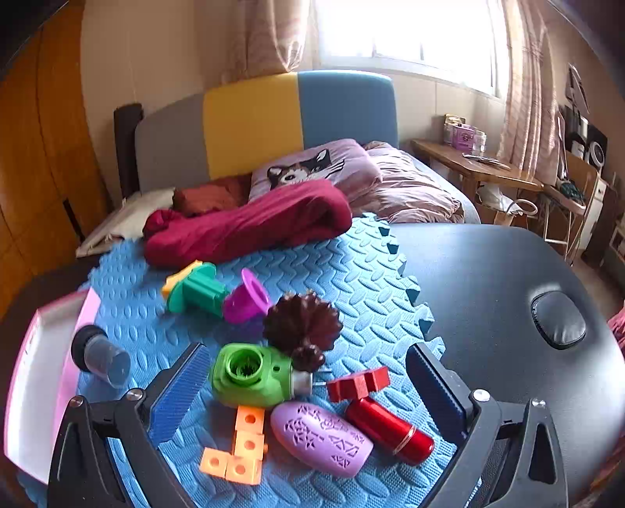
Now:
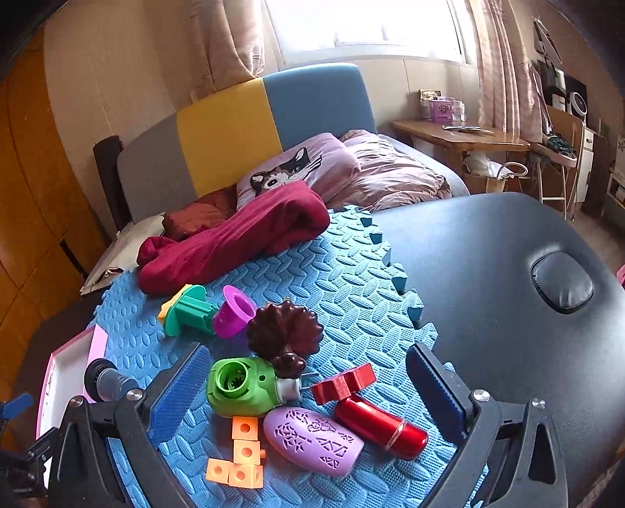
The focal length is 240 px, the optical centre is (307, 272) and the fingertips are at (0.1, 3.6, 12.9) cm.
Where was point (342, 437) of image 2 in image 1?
[354, 437]
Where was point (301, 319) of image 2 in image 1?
[324, 314]
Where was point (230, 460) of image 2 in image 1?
[230, 452]
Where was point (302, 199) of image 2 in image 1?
[329, 197]
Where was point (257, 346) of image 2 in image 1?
[276, 335]
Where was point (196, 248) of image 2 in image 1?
[210, 228]
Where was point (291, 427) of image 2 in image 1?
[303, 423]
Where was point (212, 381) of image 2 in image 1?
[220, 366]
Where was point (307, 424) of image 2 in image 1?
[320, 421]
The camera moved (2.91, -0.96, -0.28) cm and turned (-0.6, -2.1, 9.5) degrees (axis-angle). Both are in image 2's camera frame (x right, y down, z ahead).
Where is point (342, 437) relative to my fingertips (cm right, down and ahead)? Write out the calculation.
Match in image 1: (354, 437)
Lens distortion: too large to triangulate
Depth by eye ~ 13.0 cm
Right of the camera ~ 2.3 cm
Down from the camera ~ 10.8 cm
From the fingertips = (right, down, depth) - fingertips = (2.3, 10.8, 13.0) - (0.1, 3.6, 12.9) = (2.2, 7.2, 0.1) cm
Between the fingers? no
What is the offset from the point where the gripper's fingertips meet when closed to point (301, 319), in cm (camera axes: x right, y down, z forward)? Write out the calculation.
Match in image 1: (324, 314)
Lens distortion: small
With the camera's turn undone = (324, 314) rotated by (0.6, 2.1, -9.5) degrees = (339, 307)
Parallax in x = 339 - 301 = 38 px
Pixels from centre = 339 - 307 = 32 px
Depth = (focal length * move right - pixels from centre * move ahead) / parallax = (240 * 2.91 - 32 * (-0.28)) / 38 = (698.4 - (-8.96)) / 38 = 707.36 / 38 = 18.6 cm
Right of the camera = (x - centre x) * depth / focal length = (301 - 307) * 18.6 / 240 = -0.5 cm
Down from the camera = (y - centre y) * depth / focal length = (319 - 272) * 18.6 / 240 = 3.6 cm
From the fingertips = (right, down, depth) - fingertips = (-0.5, 3.6, 18.6) - (0.1, 3.6, 12.9) = (-0.6, 0.0, 5.7) cm
Between the fingers? no
